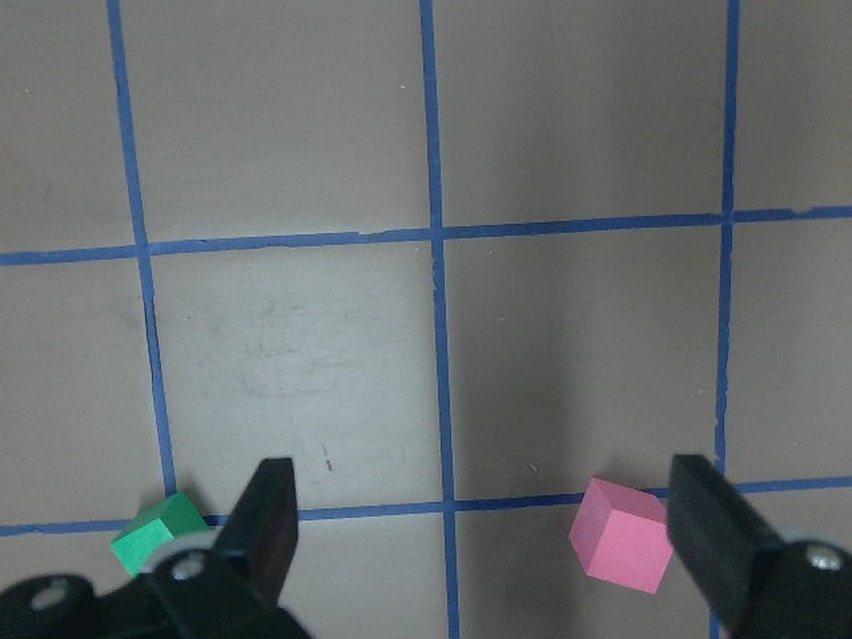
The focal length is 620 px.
Compute the distance along the gripper's forward axis from the finger tips to the pink cube at column 619, row 539. I need it in cm. Answer in JSON.
Answer: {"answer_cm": 29.7}
How far must the end effector move forward until its tips are level with the green cube at column 176, row 518? I need it in cm. Answer in JSON.
Answer: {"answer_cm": 30.8}
Shift the hand to face the green cube at column 176, row 518: how much over and up or down? I need it in cm. Answer in JSON. Use signs: + is right and down.
Answer: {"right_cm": -23.0, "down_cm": 19.3}
How far do the fingertips need to slide left or right to match up with the pink cube at column 619, row 539? I need it in cm. Answer in JSON. Use signs: + is right.
Answer: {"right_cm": 12.5}
